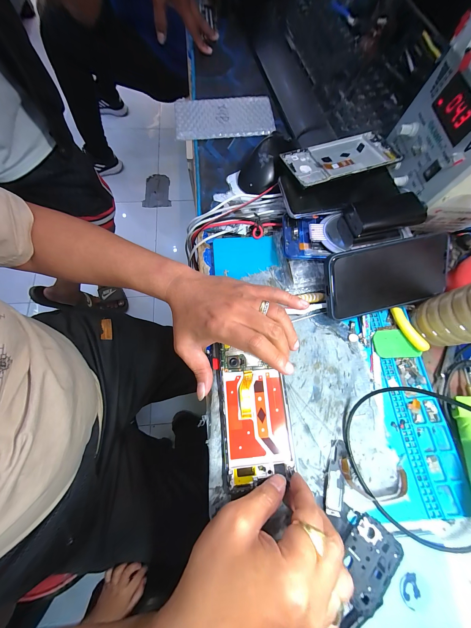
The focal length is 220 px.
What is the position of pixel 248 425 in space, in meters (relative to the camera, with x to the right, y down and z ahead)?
(0.014, 0.123, 0.240)

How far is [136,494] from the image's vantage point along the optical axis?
424 mm

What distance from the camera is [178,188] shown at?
4.483 ft

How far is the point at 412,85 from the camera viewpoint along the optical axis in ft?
1.149

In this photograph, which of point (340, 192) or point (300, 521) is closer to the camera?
point (300, 521)

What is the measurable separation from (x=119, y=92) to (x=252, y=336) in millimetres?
2177

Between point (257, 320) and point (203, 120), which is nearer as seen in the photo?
point (257, 320)

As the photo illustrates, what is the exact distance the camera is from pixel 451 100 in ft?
0.835

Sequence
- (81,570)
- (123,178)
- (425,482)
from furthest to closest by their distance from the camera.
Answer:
1. (123,178)
2. (81,570)
3. (425,482)

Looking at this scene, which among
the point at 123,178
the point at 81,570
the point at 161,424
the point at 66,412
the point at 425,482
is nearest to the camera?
the point at 425,482

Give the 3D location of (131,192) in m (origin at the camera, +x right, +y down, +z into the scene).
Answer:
(-0.661, -0.772, 1.385)

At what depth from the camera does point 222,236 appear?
320mm

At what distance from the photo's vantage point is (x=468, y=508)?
0.220 m

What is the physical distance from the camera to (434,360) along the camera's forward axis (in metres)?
0.276

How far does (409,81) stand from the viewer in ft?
1.145

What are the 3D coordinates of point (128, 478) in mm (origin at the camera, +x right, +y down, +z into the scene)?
(-213, 328, 434)

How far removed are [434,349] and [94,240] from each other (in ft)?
1.494

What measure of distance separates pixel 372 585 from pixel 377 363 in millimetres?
205

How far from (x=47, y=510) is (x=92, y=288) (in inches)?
37.95

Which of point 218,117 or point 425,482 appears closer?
point 425,482

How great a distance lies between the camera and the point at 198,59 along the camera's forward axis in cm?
48.3

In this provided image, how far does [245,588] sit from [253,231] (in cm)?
34.7

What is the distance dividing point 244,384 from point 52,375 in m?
0.251
